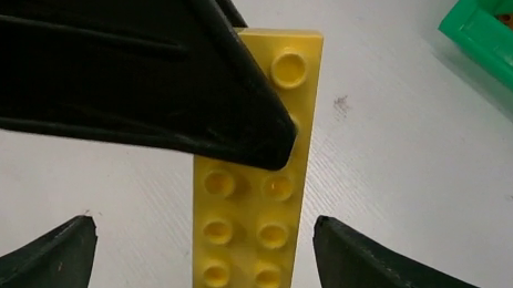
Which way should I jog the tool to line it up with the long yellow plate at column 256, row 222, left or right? Right
